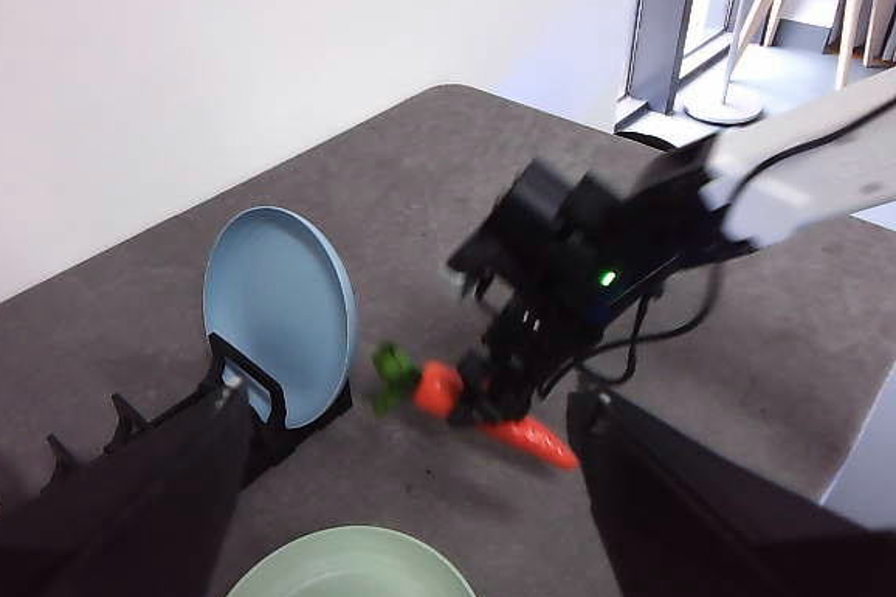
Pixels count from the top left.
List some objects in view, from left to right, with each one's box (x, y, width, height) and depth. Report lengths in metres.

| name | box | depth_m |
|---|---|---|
| black dish rack | [47, 333, 305, 155] | 0.624 |
| blue plate | [203, 206, 155, 222] | 0.658 |

